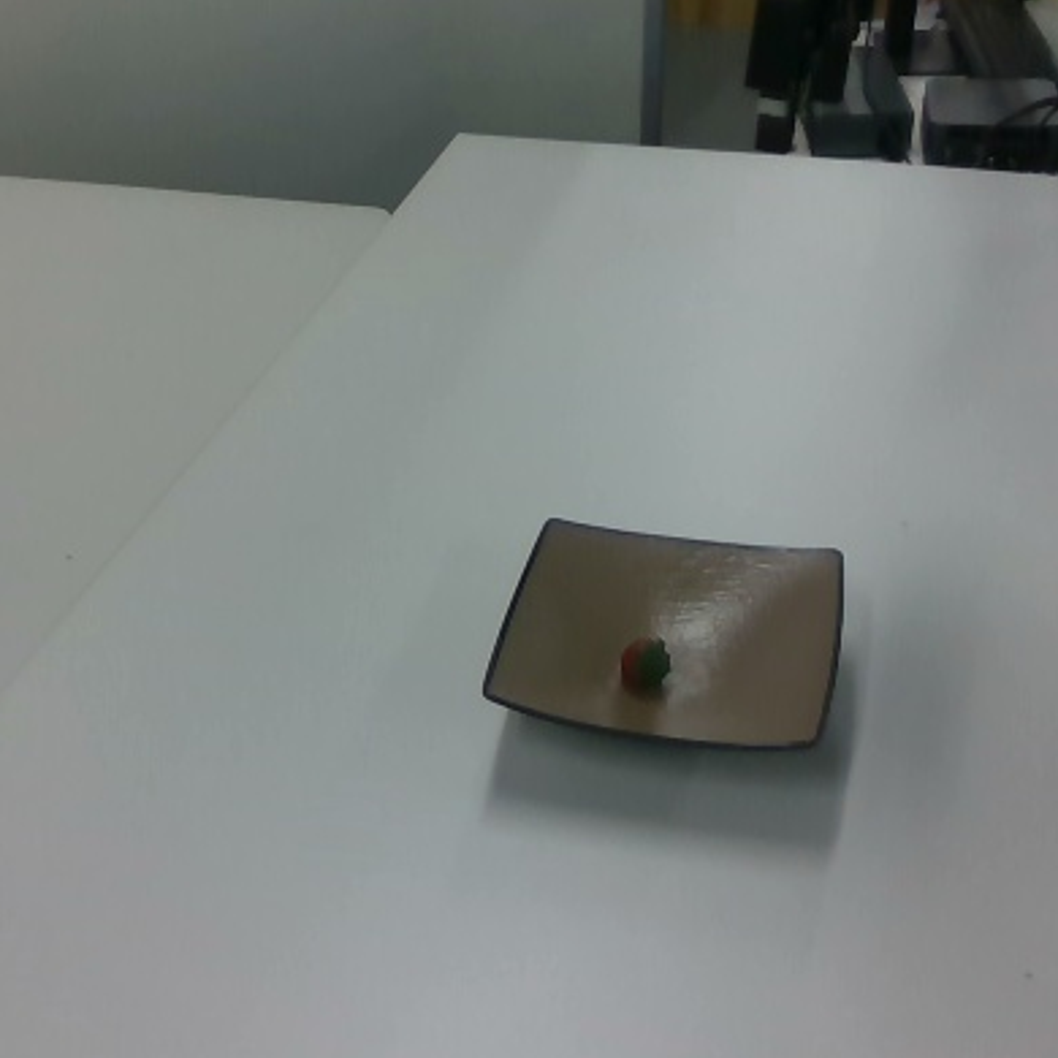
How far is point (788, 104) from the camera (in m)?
0.987
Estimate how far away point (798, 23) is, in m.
0.941
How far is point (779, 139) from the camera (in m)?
0.997
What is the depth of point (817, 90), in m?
1.070
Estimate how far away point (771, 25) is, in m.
0.948
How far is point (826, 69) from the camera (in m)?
1.059
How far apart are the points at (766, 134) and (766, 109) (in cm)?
1.6
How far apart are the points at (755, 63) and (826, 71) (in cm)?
12.4
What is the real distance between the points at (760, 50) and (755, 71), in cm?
1.4
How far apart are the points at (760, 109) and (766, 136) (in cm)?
1.8
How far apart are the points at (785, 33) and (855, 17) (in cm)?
10.0
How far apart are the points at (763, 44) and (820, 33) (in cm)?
4.2
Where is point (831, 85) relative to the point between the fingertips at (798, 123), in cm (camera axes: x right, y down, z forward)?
2.6, -3.0, 2.1
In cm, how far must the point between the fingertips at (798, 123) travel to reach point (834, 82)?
4.6
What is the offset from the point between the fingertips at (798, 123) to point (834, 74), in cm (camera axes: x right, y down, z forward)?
2.7, -3.6, 1.6
